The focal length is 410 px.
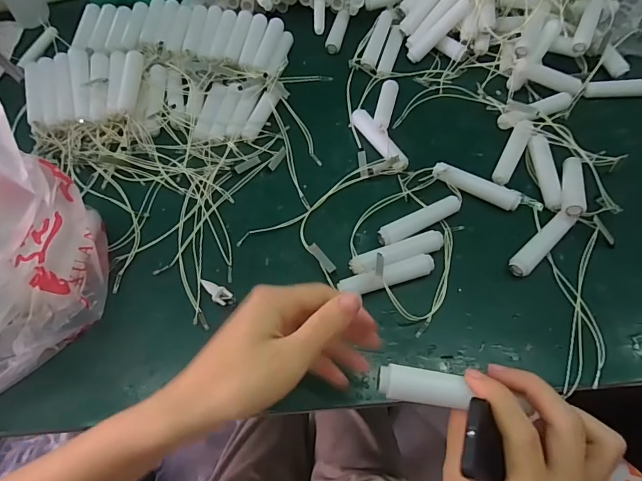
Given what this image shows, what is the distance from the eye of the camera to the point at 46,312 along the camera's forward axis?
33.7 cm

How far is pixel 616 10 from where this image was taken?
538mm

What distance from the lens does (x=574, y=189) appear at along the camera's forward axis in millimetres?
406

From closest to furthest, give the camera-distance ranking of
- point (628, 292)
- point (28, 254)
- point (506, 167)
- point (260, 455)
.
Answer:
point (28, 254)
point (628, 292)
point (506, 167)
point (260, 455)

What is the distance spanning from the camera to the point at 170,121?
46.4 cm

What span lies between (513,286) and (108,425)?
0.340 m

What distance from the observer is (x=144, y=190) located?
43.7cm

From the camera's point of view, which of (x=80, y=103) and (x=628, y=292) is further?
(x=80, y=103)

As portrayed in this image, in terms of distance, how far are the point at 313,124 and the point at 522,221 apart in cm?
25.1

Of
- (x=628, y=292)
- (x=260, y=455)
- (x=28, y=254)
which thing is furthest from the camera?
(x=260, y=455)

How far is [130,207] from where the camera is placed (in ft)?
1.395

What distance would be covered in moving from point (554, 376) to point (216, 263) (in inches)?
12.25

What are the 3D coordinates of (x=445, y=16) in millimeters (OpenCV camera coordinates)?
(157, -281, 516)

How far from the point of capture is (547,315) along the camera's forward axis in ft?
1.208

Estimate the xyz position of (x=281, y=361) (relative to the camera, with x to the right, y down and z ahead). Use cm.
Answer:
(-2.2, 6.7, 22.7)

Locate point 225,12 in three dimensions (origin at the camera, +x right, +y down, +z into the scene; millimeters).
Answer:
(-126, -301, 542)

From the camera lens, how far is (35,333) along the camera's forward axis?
0.323 metres

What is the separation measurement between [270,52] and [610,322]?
470 millimetres

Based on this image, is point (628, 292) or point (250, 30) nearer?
point (628, 292)

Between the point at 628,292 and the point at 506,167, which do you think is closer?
the point at 628,292

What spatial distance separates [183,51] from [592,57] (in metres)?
0.520

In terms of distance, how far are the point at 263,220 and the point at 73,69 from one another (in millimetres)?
287

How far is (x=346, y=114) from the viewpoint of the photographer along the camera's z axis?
1.619ft
